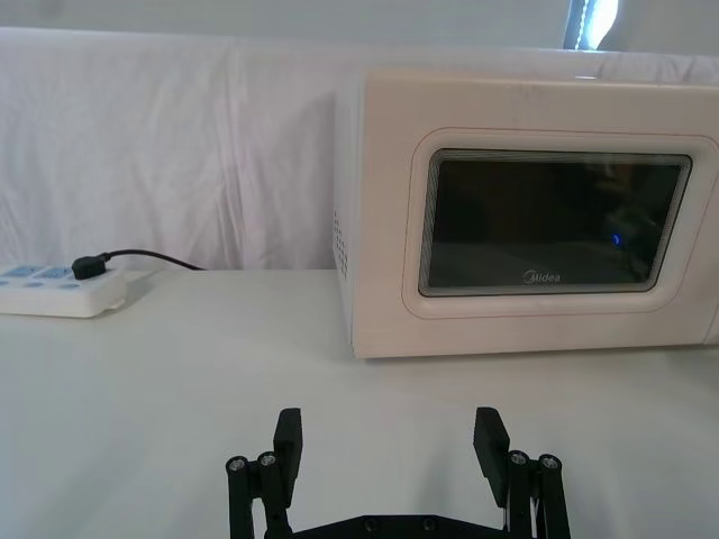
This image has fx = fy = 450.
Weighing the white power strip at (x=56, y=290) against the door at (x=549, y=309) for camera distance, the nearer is the door.
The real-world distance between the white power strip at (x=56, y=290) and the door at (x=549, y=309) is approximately 49.4 cm.
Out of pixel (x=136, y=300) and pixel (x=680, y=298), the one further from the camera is pixel (x=136, y=300).
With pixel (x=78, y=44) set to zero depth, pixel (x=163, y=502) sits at -29.8 cm.
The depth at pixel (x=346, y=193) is 41.6 cm.
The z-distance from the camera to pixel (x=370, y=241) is 35.0 cm.
